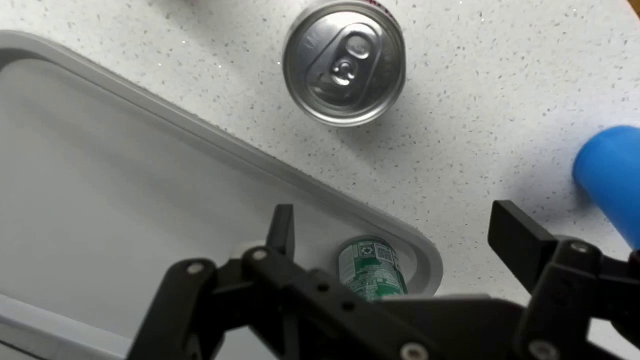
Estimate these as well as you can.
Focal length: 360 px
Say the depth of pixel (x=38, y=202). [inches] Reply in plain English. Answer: Roughly 12.4 inches.
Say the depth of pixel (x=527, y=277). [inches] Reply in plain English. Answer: Roughly 5.3 inches.
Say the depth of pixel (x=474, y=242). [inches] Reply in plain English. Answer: Roughly 13.2 inches.
